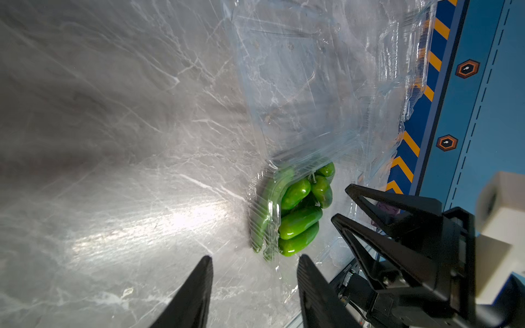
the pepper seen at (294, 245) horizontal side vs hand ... right
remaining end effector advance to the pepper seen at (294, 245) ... 8 cm
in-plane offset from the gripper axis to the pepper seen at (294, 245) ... 4 cm right, then 9 cm down
